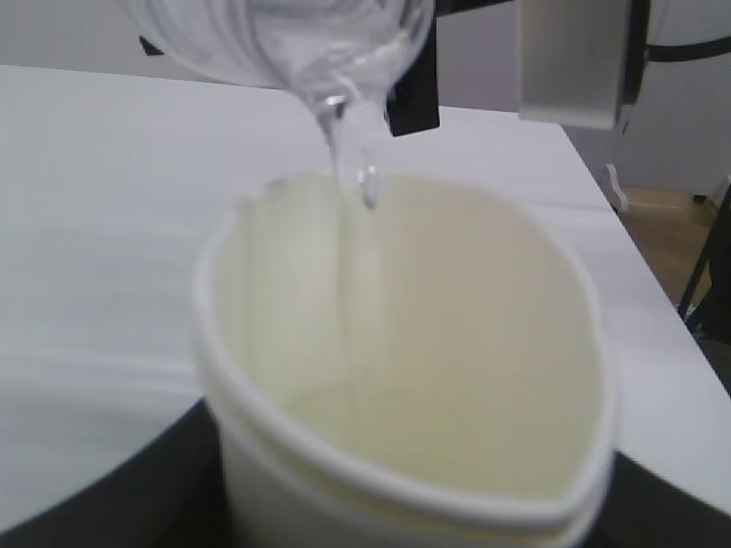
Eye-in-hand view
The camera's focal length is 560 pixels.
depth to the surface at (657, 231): 1.677 metres
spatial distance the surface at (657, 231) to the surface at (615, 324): 1.605 metres
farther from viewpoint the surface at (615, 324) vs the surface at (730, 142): the surface at (730, 142)
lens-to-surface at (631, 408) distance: 0.219 metres
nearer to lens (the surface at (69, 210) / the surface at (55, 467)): the surface at (55, 467)
